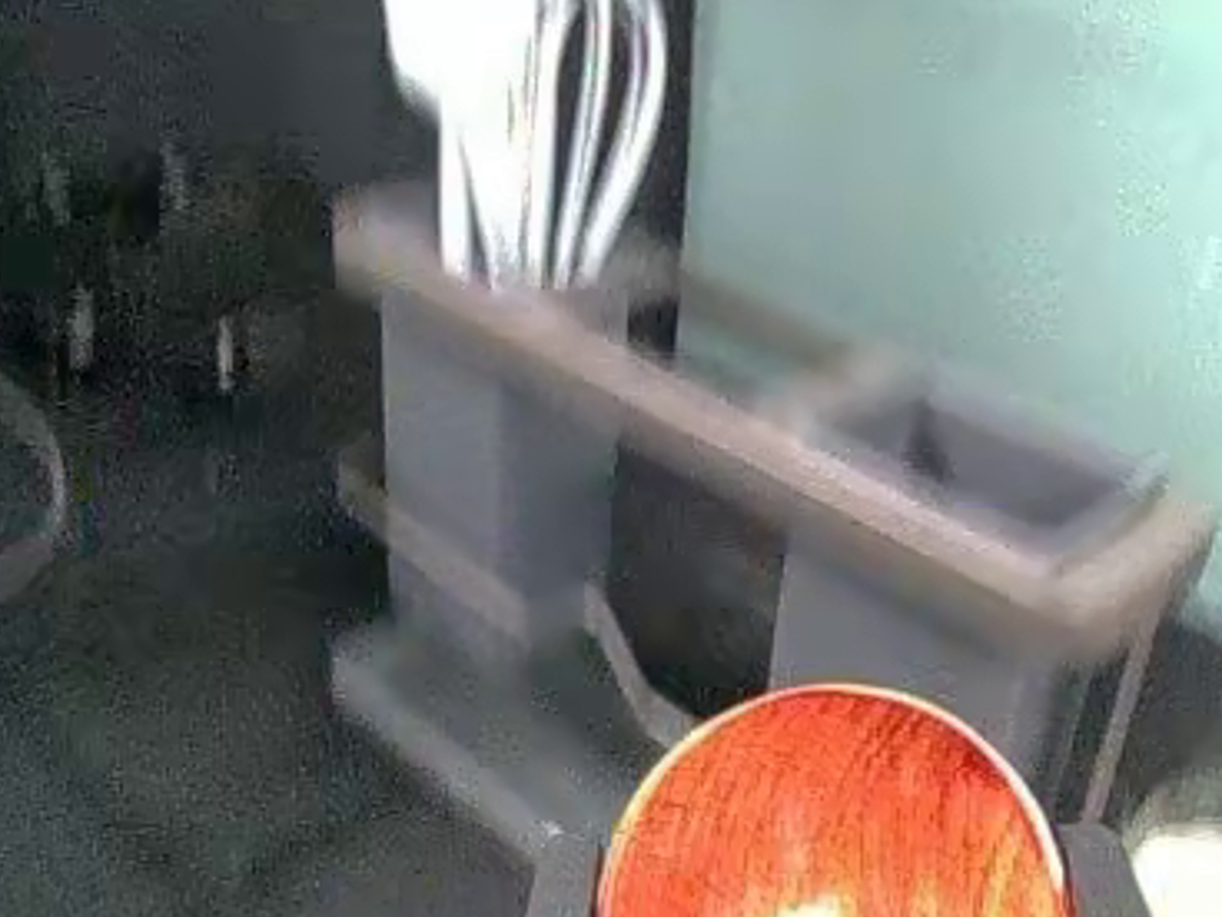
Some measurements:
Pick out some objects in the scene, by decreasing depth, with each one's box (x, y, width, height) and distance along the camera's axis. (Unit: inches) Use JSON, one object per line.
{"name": "gray utensil holder", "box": [382, 286, 249, 375], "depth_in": 13.7}
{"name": "gray utensil holder", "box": [770, 375, 392, 432], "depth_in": 11.4}

